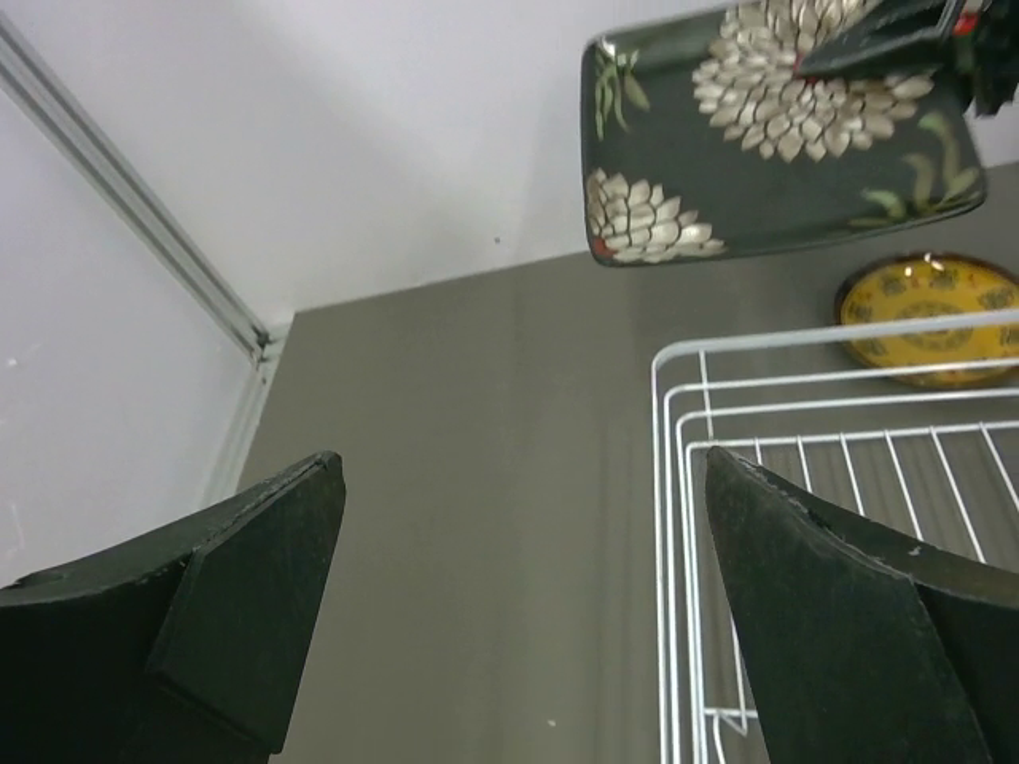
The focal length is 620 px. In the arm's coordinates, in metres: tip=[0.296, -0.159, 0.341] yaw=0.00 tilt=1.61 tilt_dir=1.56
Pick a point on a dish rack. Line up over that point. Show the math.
Dish rack: pixel (921, 460)
Going straight down, the gripper lands at: (649, 754)
Offset right in the image ≈ 0.219 m
Offset up in the image ≈ 0.176 m
Image right, in the arm's axes = (cos(yaw), sin(yaw)) = (cos(0.00), sin(0.00)) = (1.000, 0.000)
Image up, in the arm's axes = (-sin(yaw), cos(yaw)) = (0.000, 1.000)
Move = offset right × image right + offset up × image up = 0.219 × (1.000, 0.000) + 0.176 × (0.000, 1.000) = (0.219, 0.176) m
Goal = tip + move = (0.296, -0.159) + (0.219, 0.176) = (0.515, 0.017) m
Distance to move = √(0.219² + 0.176²) = 0.281 m
Lined up before the move (within 0.02 m)? 0.281 ≥ 0.02, so no
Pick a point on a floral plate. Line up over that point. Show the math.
Floral plate: pixel (720, 155)
Going straight down, the gripper lands at: (649, 754)
Offset right in the image ≈ 0.097 m
Offset up in the image ≈ 0.258 m
Image right, in the arm's axes = (cos(yaw), sin(yaw)) = (cos(0.00), sin(0.00)) = (1.000, 0.000)
Image up, in the arm's axes = (-sin(yaw), cos(yaw)) = (0.000, 1.000)
Move = offset right × image right + offset up × image up = 0.097 × (1.000, 0.000) + 0.258 × (0.000, 1.000) = (0.097, 0.258) m
Goal = tip + move = (0.296, -0.159) + (0.097, 0.258) = (0.393, 0.099) m
Distance to move = √(0.097² + 0.258²) = 0.276 m
Lined up before the move (within 0.02 m)? 0.276 ≥ 0.02, so no
